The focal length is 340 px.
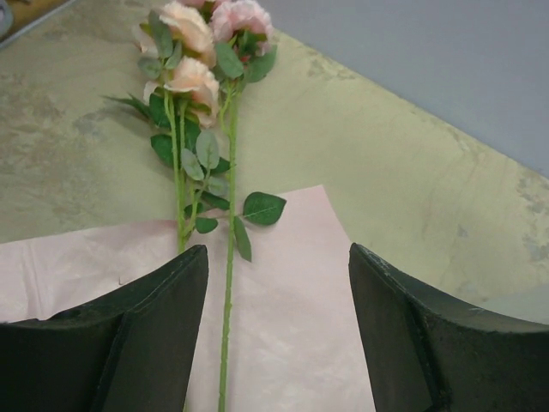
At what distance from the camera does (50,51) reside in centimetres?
34.6

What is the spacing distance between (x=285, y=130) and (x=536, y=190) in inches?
15.36

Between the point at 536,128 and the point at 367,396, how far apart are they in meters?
0.43

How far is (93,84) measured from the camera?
13.59 inches

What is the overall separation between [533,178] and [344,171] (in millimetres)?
326

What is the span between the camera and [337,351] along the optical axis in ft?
0.98

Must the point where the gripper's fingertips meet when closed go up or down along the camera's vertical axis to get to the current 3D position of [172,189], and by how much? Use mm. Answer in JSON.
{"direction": "up", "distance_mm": 39}

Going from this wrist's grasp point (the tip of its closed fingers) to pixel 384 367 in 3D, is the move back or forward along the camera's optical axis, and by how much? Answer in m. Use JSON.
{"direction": "back", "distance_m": 0.050}

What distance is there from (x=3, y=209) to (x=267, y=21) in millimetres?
318

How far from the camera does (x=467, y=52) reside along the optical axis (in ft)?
1.36

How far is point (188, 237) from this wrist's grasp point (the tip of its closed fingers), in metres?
0.16

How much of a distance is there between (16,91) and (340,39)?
382mm

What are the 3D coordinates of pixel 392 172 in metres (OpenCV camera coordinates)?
(0.138, -0.048, 0.418)

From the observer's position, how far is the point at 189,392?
0.25 m

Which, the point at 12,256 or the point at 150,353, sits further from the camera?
the point at 12,256

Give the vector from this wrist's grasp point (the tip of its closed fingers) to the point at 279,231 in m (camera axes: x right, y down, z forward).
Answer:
(-0.001, 0.002, 0.184)

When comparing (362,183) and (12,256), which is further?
(362,183)

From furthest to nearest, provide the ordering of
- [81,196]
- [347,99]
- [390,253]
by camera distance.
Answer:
[347,99]
[390,253]
[81,196]

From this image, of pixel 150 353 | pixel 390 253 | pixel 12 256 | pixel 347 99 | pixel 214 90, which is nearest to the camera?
pixel 150 353

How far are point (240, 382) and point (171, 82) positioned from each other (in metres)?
0.26

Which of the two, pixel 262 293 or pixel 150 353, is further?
pixel 262 293

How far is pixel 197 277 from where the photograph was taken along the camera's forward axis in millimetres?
129

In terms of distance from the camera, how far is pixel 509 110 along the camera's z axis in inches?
17.83

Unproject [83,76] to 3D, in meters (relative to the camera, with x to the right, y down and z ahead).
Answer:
(-0.205, -0.139, 0.346)

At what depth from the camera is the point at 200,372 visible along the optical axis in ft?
0.85

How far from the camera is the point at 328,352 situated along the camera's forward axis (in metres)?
0.29

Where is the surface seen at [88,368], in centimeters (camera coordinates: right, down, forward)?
(-3.3, 2.7, 5.8)
